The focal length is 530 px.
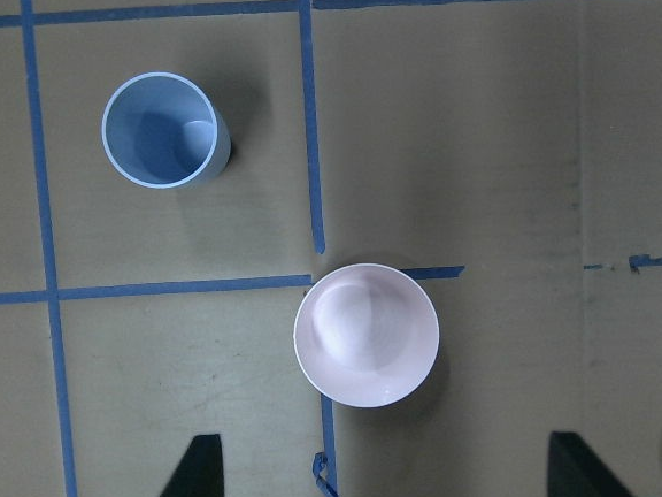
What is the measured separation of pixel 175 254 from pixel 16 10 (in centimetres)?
24.8

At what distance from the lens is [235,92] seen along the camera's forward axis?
0.465 meters

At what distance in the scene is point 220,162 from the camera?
1.375 ft

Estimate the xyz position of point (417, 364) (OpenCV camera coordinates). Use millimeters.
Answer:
(73, 97, 446)

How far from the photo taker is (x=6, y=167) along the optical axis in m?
0.474

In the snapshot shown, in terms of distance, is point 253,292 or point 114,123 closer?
point 114,123

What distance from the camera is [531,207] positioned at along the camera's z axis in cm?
46.7

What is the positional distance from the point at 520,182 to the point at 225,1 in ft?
0.983

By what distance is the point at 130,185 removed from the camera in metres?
0.474

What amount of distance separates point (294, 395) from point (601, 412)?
282 mm

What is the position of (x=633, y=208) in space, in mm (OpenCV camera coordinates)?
(270, -35, 465)

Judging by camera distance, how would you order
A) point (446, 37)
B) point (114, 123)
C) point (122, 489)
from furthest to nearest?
point (122, 489) > point (446, 37) > point (114, 123)

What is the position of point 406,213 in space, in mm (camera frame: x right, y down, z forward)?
(67, -31, 470)

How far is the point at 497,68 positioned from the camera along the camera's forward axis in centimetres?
45.7

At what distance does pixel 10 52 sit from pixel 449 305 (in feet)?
1.452

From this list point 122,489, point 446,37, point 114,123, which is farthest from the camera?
point 122,489

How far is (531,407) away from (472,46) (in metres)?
0.328

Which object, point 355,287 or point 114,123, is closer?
point 114,123

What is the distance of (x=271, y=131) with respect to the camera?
1.531 feet

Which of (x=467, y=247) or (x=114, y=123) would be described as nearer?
(x=114, y=123)

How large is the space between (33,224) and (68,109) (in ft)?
0.347

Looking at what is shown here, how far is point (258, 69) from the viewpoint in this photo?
0.462 metres

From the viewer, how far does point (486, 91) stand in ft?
1.505
